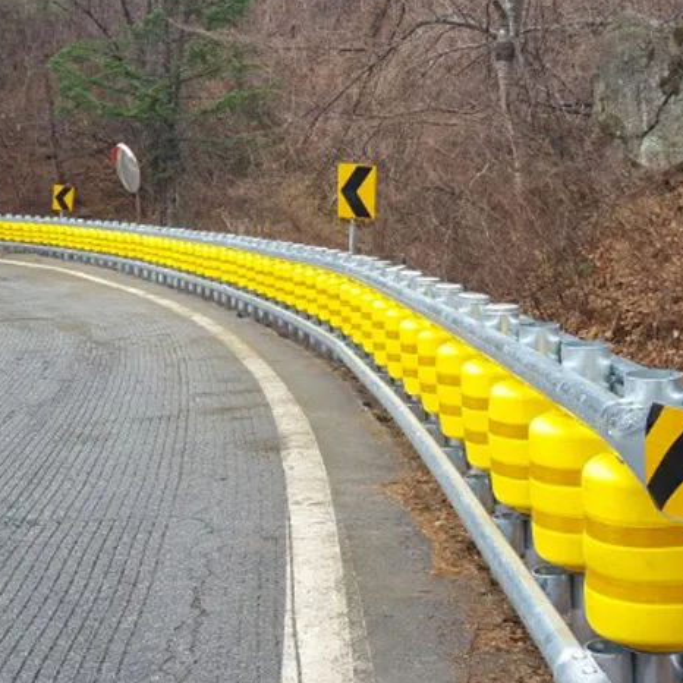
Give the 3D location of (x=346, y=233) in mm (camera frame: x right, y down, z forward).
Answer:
(120, -2370, 25582)

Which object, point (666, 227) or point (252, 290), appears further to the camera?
point (252, 290)

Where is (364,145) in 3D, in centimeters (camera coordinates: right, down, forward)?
(38, -323, 1919)

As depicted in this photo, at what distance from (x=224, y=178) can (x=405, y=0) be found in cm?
1970

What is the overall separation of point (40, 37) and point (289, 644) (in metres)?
45.7

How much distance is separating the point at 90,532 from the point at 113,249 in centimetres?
2025

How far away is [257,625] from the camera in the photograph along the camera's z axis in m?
4.24

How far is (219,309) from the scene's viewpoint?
1689 centimetres

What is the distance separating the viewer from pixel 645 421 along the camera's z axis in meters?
2.49

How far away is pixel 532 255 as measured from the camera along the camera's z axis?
13441 mm

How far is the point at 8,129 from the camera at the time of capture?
157 ft

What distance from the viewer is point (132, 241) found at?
2387 centimetres

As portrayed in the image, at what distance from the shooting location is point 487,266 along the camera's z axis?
1420cm

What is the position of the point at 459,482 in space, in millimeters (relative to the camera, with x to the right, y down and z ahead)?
(509, 611, 4950)

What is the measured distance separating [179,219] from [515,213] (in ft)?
79.7

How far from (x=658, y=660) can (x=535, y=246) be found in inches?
430

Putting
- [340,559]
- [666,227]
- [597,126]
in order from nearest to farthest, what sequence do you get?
[340,559] → [666,227] → [597,126]

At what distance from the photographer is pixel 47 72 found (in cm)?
4640

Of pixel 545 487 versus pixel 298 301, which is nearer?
pixel 545 487

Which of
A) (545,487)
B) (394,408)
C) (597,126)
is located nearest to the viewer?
(545,487)

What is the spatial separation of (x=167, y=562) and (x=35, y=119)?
1753 inches

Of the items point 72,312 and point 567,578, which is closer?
point 567,578

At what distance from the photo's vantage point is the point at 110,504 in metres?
6.01
